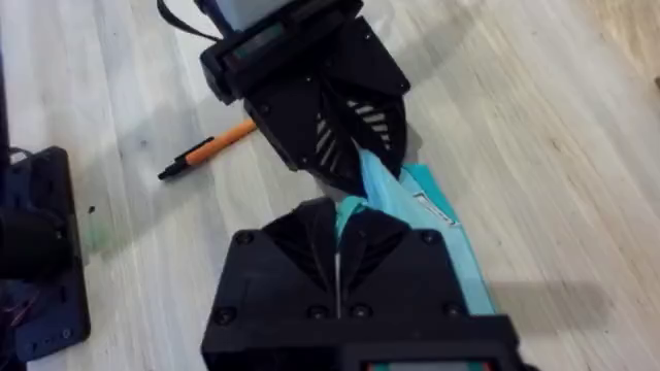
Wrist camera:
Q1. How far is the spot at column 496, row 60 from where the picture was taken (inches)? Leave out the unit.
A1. 12.8

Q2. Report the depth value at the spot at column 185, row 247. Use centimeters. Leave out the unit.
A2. 34.4

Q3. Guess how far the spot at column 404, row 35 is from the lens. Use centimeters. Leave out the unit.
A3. 35.0

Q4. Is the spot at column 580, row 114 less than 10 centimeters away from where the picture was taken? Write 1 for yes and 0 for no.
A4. 0

